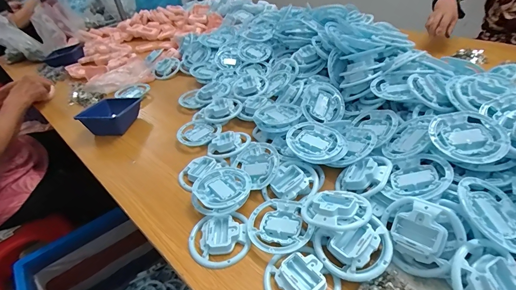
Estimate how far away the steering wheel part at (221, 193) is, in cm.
52.6
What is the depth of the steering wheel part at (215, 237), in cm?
46.2
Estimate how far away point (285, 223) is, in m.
0.451
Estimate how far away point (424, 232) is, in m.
0.386
